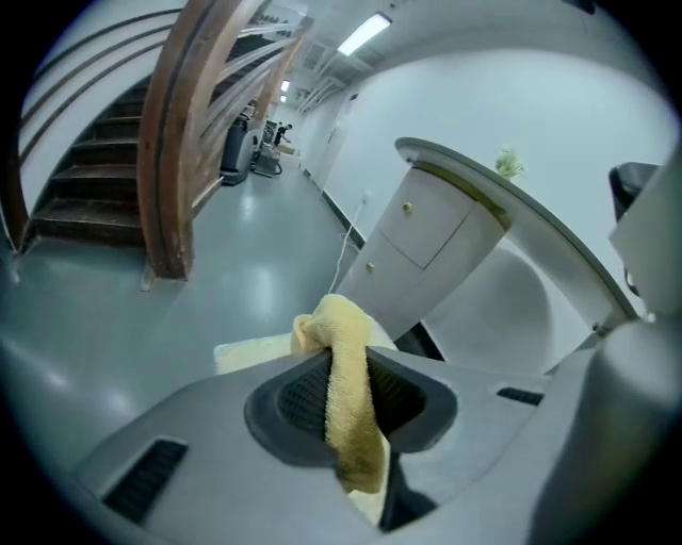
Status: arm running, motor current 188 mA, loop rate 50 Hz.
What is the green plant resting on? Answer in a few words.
The long curved countertop
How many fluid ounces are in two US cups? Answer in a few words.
16 US fluid ounces
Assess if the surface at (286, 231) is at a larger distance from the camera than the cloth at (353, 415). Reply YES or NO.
YES.
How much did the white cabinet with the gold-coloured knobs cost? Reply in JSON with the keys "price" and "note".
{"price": null, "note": "The photo can't show what the cabinet cost."}
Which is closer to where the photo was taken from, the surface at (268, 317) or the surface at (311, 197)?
surface at (268, 317)
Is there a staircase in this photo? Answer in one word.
Yes
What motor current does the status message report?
The reported motor current is 188 mA.
